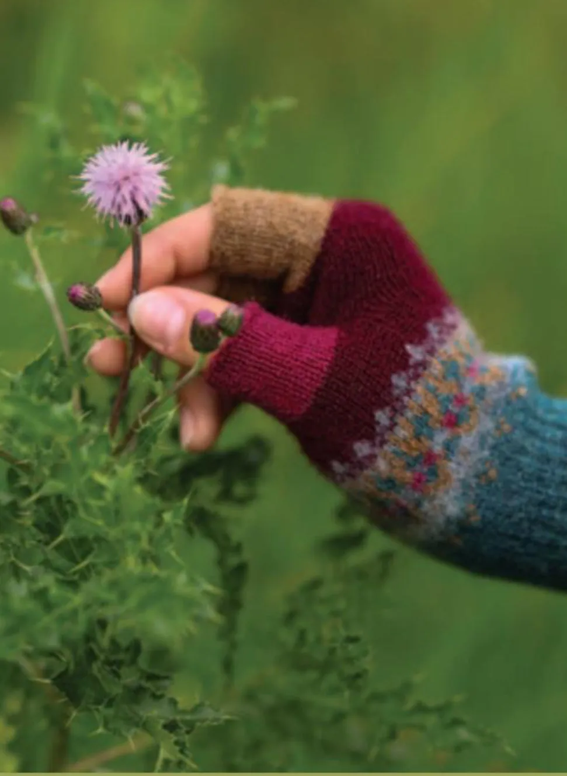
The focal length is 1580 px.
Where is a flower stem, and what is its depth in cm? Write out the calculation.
Position in the image: (132, 331)
Endpoints: (113, 435), (138, 226)
Apparent size = sqrt((138 - 113)**2 + (435 - 226)**2) = 210 px
True size ~ 6.6 cm
Distance = focal length * true size / apparent size = 1580 * 6.6 / 210 = 49.7 cm
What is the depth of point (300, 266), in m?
0.548
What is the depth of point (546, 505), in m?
0.544
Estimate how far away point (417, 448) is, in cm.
52.0
